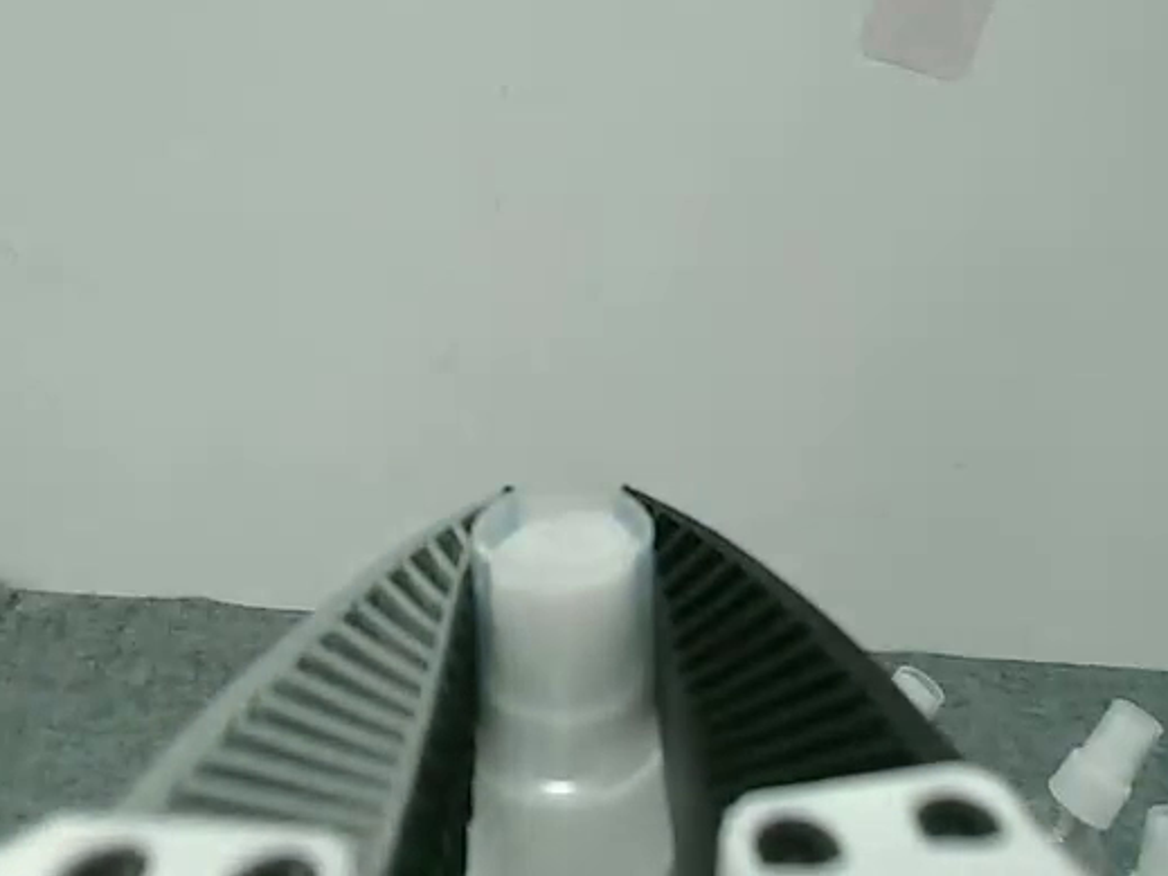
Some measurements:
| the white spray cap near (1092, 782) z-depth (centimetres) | 35.8 |
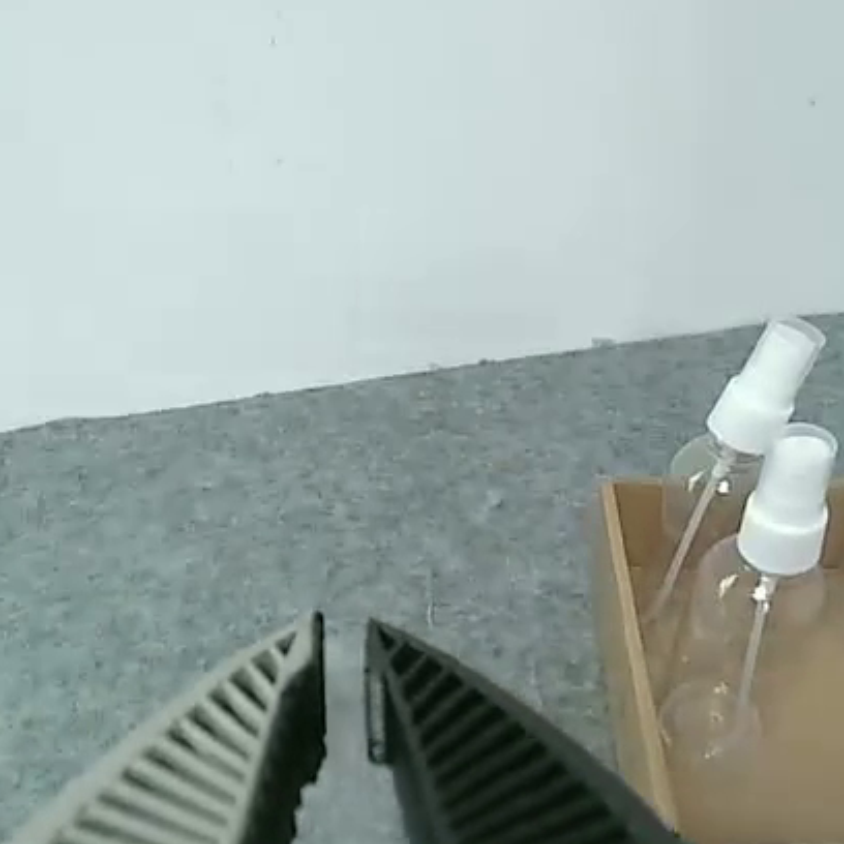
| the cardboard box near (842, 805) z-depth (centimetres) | 33.1 |
